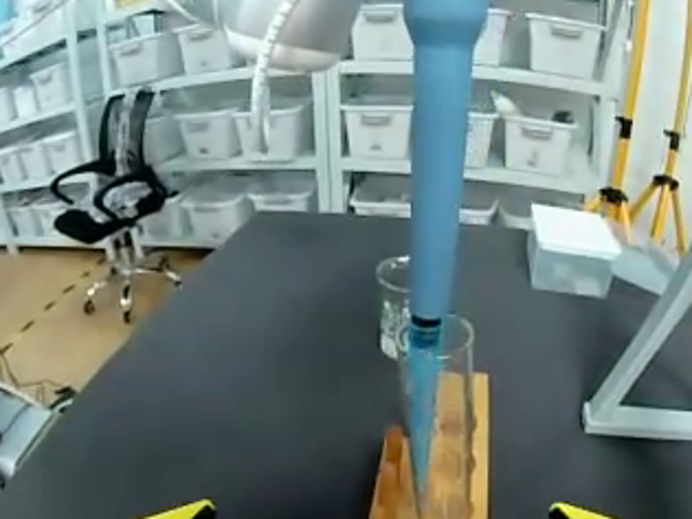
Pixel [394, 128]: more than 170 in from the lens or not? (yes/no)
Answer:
no
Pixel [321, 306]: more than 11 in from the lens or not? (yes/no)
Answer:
yes
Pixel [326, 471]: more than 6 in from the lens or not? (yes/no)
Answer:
yes
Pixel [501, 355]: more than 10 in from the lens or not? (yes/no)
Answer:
yes
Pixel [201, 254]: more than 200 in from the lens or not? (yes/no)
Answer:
no
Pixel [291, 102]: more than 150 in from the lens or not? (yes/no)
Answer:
no
